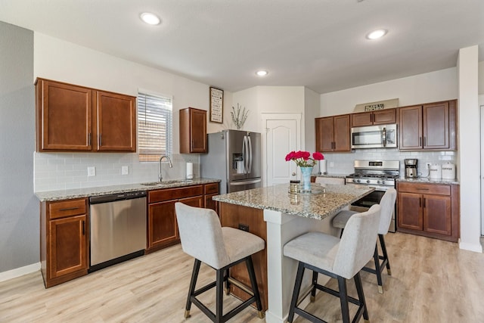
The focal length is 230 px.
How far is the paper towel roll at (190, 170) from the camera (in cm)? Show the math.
Edges: (189, 162), (190, 179)
Real span ~ 30.0 cm
Span in pixels = sqrt((190 - 189)**2 + (179 - 162)**2) = 17 px
Depth = focal length * real span / span in pixels = 230 * 30.0 / 17 = 405.9 cm
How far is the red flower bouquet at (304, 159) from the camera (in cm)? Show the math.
Edges: (285, 157), (324, 159)
Real span ~ 39.9 cm
Span in pixels = sqrt((324 - 285)**2 + (159 - 157)**2) = 39 px
Depth = focal length * real span / span in pixels = 230 * 39.9 / 39 = 235.3 cm
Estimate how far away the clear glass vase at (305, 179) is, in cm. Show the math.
Edges: (306, 166), (306, 192)
Real span ~ 26.8 cm
Span in pixels = 192 - 166 = 26 px
Depth = focal length * real span / span in pixels = 230 * 26.8 / 26 = 237.1 cm
